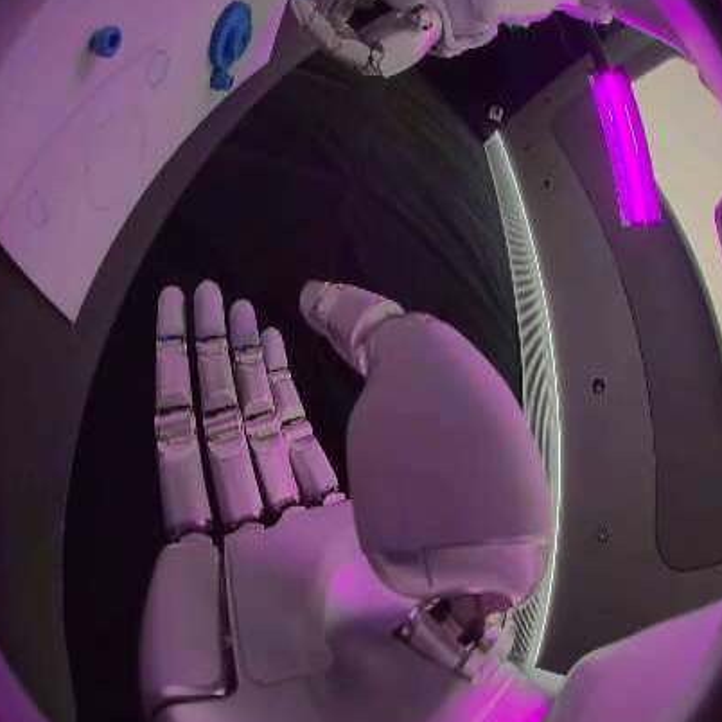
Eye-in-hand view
How much distance separates the camera from the spot at pixel (162, 155), in m?

0.14

Which of the two, the spot at pixel (509, 200) or the spot at pixel (151, 182), is further from the camera?

spot at pixel (509, 200)

Kindly provide the distance between the spot at pixel (509, 200) and the spot at pixel (487, 110). Use m.

0.92

Could you estimate how far the spot at pixel (505, 193) is from the camera, in m?

1.94

The spot at pixel (487, 110) — depth, in m?

1.87

